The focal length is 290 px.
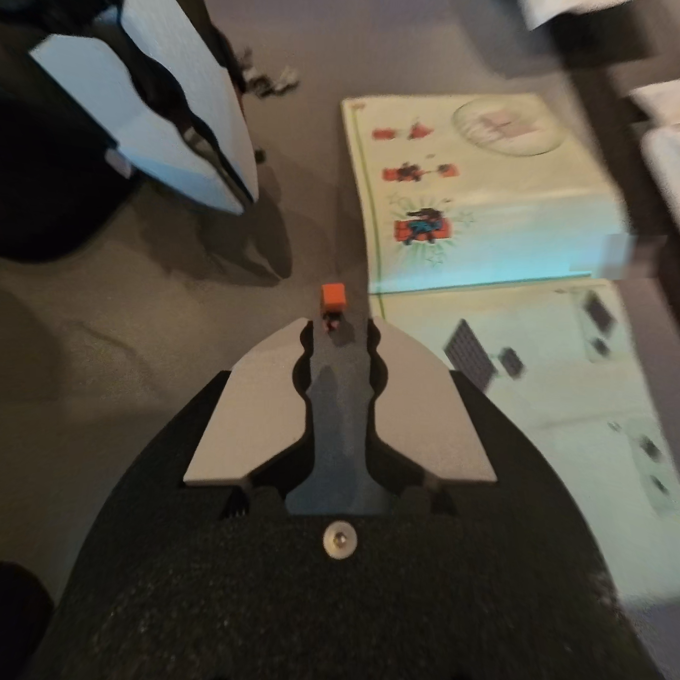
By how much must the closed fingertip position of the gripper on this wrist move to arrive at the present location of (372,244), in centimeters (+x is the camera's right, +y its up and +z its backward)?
(2.1, 5.4, -4.3)

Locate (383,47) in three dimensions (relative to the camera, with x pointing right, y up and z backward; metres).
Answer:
(0.041, 0.277, -0.269)

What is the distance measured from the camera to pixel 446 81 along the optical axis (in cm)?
26.1

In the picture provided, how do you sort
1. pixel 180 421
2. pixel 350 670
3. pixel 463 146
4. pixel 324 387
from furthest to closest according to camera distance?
pixel 463 146
pixel 324 387
pixel 180 421
pixel 350 670

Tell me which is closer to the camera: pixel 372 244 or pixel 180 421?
pixel 180 421

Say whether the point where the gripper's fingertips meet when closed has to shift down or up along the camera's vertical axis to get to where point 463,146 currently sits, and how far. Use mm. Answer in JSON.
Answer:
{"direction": "up", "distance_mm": 141}

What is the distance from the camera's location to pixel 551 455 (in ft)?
0.583

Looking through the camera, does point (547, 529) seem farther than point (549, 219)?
No

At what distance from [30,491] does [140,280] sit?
138 mm

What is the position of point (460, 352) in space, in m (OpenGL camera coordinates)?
(0.081, -0.009, -0.191)

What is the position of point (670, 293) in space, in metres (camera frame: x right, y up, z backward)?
(0.248, 0.035, -0.214)

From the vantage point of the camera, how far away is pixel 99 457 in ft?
0.555

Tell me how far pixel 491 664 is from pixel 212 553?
4.3 centimetres

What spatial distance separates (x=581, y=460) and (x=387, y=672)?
20.4 cm

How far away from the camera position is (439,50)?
0.271 meters

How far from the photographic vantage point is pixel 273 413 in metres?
0.079

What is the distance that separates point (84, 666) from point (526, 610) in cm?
6.1

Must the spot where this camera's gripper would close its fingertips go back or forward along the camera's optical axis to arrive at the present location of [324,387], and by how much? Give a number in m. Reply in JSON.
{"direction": "forward", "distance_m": 0.042}

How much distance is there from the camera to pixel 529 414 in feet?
0.602

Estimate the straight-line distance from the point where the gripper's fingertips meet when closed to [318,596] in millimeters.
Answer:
112

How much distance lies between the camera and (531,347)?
19.4 centimetres

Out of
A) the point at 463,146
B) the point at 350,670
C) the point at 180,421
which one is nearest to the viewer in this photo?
the point at 350,670

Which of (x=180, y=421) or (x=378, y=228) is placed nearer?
(x=180, y=421)

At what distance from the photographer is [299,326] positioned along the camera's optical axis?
0.389ft

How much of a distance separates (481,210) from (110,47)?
8.22 inches

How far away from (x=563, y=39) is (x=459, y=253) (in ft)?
0.957

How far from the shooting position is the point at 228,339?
0.628 ft
